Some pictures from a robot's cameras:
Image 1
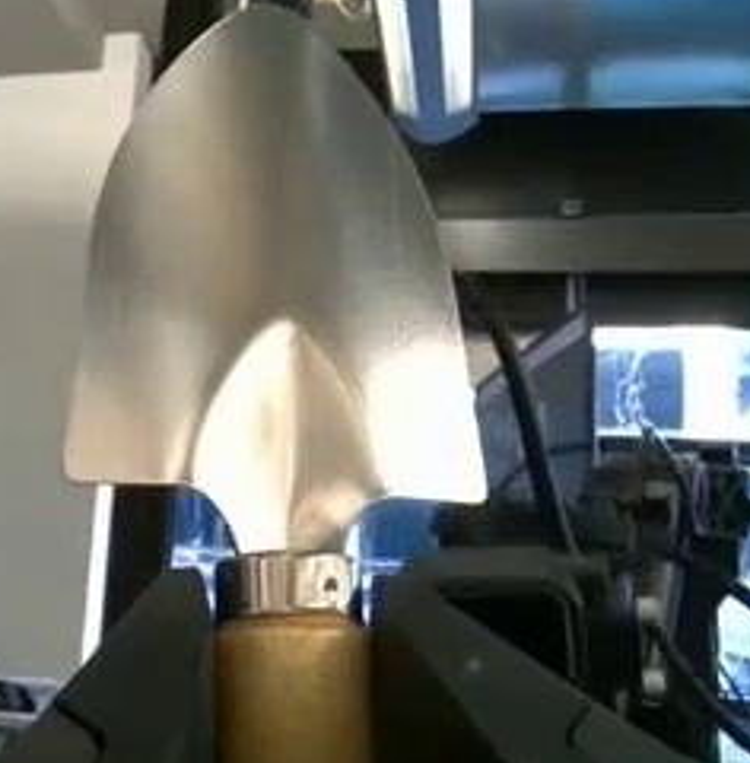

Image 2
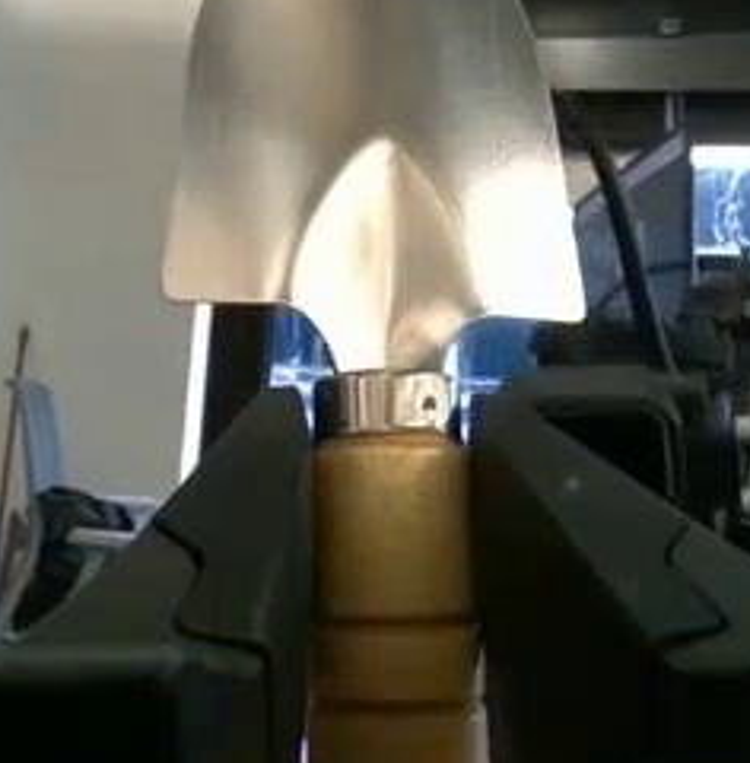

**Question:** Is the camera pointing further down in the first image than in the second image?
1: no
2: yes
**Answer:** 1

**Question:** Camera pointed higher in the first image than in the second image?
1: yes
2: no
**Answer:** 1

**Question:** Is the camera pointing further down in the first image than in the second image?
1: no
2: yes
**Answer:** 1

